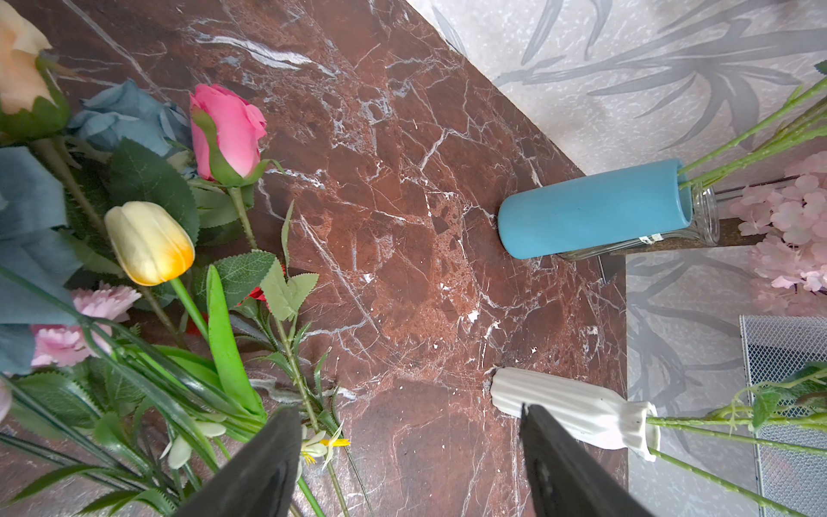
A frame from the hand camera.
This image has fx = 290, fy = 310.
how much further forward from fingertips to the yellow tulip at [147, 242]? About 80 mm along the axis.
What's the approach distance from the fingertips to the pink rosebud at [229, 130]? 137 mm ahead.
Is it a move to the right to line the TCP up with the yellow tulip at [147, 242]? no
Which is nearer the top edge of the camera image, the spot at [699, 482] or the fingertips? The fingertips are nearer the top of the camera image than the spot at [699, 482].
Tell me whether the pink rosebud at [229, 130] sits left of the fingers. yes
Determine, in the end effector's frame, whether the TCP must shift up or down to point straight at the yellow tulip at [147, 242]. The gripper should go up.
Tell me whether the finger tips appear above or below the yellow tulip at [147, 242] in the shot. In the shot, the finger tips are below the yellow tulip at [147, 242].
